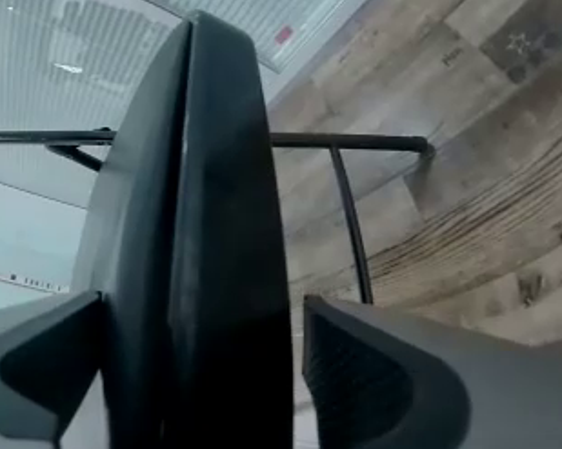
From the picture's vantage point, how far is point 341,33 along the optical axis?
59.7 centimetres

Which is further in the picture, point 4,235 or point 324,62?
point 4,235

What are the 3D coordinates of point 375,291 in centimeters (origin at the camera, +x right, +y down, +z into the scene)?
(14.8, 10.6, 44.6)

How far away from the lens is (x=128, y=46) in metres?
0.530

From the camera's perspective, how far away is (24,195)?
994 millimetres

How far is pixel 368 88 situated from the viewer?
0.518 metres

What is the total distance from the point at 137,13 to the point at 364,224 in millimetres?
675

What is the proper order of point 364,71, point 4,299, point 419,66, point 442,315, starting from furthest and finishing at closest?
point 4,299
point 364,71
point 419,66
point 442,315

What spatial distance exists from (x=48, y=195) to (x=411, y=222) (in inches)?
57.37

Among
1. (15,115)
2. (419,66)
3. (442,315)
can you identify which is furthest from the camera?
(15,115)

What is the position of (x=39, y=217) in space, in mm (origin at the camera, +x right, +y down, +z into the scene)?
(-1338, 23, 1183)

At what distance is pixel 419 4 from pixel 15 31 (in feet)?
3.199

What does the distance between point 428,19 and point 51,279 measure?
3290 millimetres

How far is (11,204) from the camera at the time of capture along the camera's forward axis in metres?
1.038

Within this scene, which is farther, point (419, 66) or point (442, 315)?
point (419, 66)

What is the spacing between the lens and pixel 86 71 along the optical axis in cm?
55.7

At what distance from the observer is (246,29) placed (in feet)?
1.892

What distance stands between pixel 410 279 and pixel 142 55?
30.12 inches

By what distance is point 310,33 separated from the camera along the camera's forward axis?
60.9 cm

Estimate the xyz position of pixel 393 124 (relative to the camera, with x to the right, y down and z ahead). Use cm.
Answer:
(20.5, -16.7, 46.8)

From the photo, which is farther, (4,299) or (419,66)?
(4,299)

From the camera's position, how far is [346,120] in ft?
1.811

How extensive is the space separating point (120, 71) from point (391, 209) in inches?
29.14
